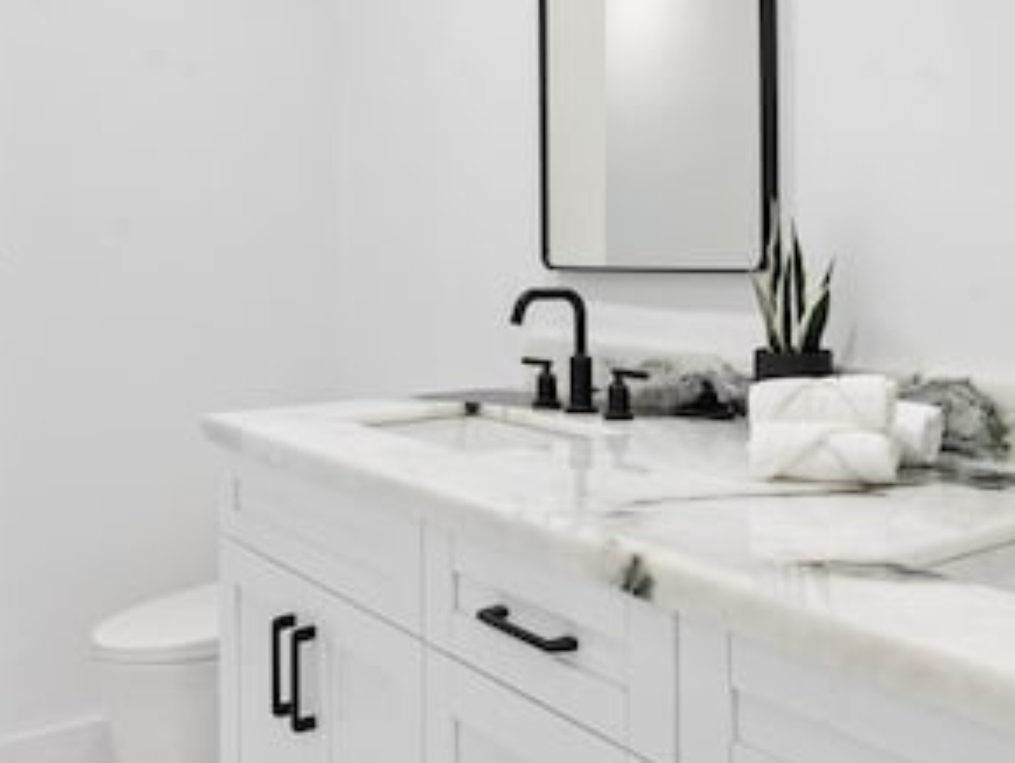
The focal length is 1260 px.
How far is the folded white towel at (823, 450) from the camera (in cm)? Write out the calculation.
Endpoints: (746, 450), (900, 458)
Actual span ≈ 17.2 cm
Span in pixels = √((900 − 746)² + (458 − 450)²) = 154 px
Depth = focal length × actual span ÷ span in pixels = 1260 × 17.2 ÷ 154 = 140.7 cm
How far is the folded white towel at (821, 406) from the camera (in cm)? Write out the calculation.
Endpoints: (748, 399), (894, 403)
Actual span ≈ 16.8 cm
Span in pixels = √((894 − 748)² + (403 − 399)²) = 146 px
Depth = focal length × actual span ÷ span in pixels = 1260 × 16.8 ÷ 146 = 145.0 cm
